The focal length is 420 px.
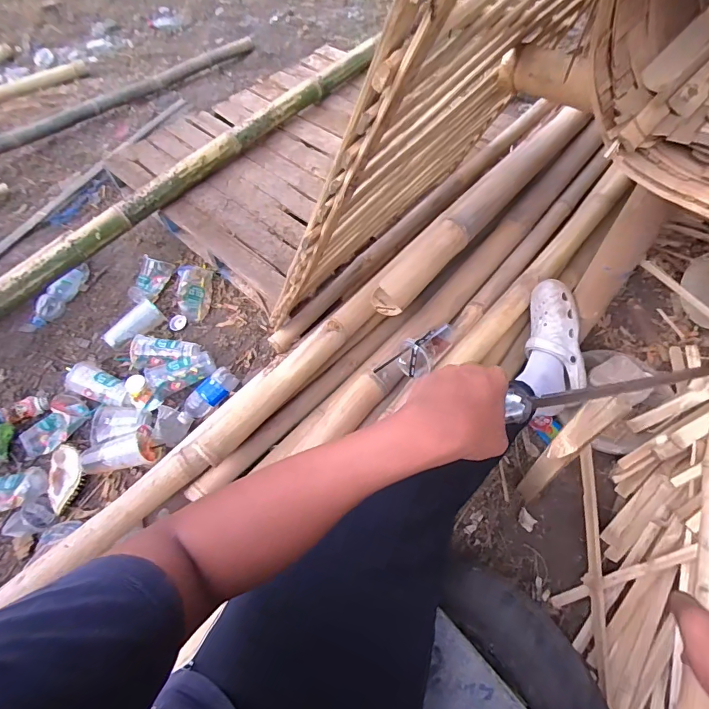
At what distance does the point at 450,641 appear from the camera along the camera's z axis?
529 millimetres

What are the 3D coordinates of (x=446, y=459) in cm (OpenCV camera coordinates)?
(7.4, 8.4, 33.8)

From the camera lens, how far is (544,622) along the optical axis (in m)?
0.598

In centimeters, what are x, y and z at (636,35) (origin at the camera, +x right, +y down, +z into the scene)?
(31.0, -35.0, 45.9)

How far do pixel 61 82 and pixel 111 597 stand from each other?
2623 millimetres

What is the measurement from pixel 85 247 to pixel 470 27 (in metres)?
1.125

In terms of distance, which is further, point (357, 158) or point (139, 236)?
point (139, 236)

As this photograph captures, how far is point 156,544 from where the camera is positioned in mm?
337

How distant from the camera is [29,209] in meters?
1.569

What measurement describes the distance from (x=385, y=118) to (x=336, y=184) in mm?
110

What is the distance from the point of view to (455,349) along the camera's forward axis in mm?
889

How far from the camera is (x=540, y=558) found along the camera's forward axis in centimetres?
82.2

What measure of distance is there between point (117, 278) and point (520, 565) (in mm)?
1348

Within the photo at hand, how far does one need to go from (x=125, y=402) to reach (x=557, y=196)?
1.213m

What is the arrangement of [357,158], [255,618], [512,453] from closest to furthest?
[357,158] < [255,618] < [512,453]

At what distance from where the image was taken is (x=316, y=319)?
1.087 meters

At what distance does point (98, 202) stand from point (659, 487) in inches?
74.85

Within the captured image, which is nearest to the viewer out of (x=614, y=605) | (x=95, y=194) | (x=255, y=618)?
(x=255, y=618)

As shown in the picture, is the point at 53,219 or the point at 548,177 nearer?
the point at 548,177

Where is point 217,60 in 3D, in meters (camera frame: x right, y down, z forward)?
(-0.677, -1.456, 2.120)

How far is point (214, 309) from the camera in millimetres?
1241

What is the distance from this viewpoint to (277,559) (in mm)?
346

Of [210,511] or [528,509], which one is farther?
[528,509]
